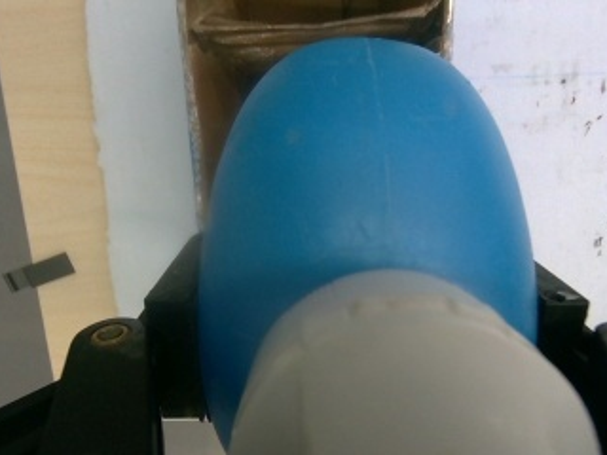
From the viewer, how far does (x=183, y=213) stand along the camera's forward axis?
0.351m

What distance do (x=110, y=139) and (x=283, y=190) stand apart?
309 mm

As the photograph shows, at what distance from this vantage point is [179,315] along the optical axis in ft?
0.283

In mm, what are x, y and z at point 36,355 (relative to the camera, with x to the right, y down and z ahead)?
(-727, 349, 1110)

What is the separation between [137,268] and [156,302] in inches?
11.86

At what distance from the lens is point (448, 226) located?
0.079 m

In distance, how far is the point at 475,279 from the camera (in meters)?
0.078

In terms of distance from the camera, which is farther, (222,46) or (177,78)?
(177,78)

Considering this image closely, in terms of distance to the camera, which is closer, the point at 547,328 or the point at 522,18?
the point at 547,328

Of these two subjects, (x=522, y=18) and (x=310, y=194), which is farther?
(x=522, y=18)

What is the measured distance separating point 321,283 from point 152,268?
31.9 centimetres

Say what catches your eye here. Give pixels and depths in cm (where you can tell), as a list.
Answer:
- box [228, 48]: 20.4 cm
- white cap [412, 380]
- bottle [368, 181]: 7.9 cm

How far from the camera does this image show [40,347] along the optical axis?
1.102 metres

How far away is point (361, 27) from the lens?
6.58 inches

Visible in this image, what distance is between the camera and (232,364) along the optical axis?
0.081 m

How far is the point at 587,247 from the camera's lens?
0.347m

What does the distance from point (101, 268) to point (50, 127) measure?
128 mm

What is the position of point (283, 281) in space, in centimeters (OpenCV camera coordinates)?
(-0.4, 1.0, 7.7)
